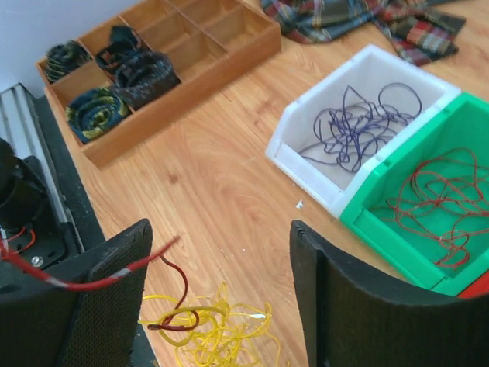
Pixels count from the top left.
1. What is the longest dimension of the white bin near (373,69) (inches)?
About 7.4 inches.
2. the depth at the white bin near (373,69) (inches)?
16.0 inches or so.
